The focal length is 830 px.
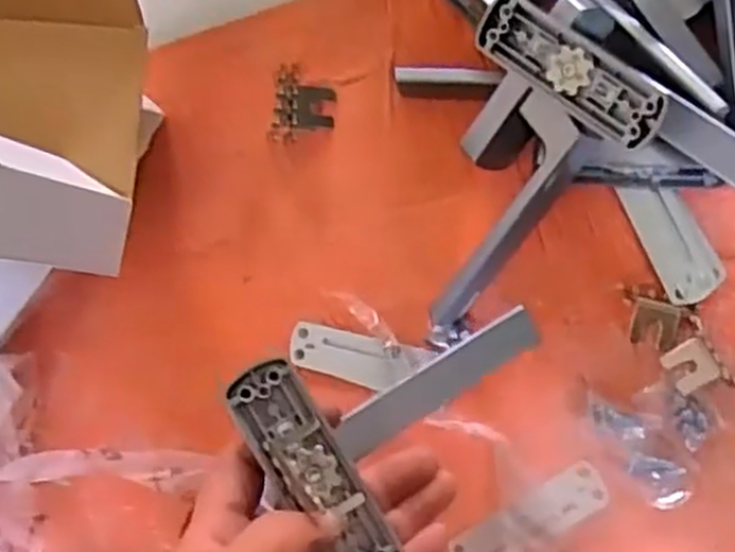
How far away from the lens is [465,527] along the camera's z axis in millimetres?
473

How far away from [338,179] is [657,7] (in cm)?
19.5

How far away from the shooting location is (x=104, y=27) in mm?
427

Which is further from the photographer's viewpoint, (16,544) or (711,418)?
(16,544)

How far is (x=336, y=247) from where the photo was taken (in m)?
0.484

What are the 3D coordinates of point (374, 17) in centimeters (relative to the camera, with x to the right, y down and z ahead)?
(0.4, -14.8, 47.6)

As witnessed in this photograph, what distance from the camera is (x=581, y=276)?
45.9 centimetres

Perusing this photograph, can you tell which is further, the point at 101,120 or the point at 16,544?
the point at 16,544

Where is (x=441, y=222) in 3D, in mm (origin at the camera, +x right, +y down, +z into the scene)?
(42, -30, 471)

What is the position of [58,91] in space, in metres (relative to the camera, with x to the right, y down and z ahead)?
(-0.164, -0.098, 0.451)

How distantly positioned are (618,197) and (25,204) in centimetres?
29.6

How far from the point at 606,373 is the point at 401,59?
21.1 cm

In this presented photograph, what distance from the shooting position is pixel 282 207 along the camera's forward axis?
49.3 centimetres

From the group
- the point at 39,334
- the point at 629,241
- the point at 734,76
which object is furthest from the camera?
the point at 39,334

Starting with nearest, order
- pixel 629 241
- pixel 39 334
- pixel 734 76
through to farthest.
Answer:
1. pixel 734 76
2. pixel 629 241
3. pixel 39 334

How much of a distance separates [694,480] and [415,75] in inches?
10.55

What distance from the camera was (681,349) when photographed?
0.437m

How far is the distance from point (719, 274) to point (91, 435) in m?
0.387

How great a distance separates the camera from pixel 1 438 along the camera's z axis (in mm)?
501

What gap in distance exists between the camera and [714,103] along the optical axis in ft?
1.306

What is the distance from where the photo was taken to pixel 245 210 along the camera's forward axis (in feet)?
1.628

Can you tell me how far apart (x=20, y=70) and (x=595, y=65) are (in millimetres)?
304
